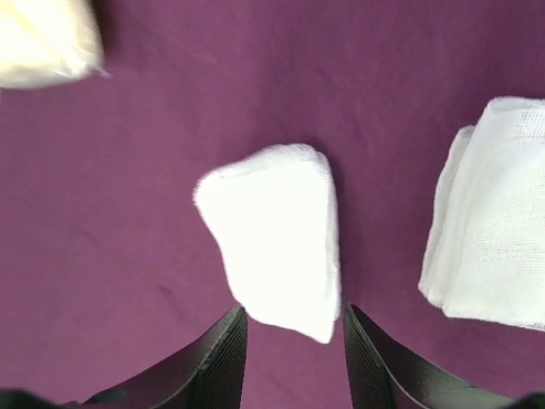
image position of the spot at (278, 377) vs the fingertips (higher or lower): Lower
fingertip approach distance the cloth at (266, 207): 39 mm
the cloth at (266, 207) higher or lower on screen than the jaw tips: Higher
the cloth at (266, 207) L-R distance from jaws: Left by 11 mm
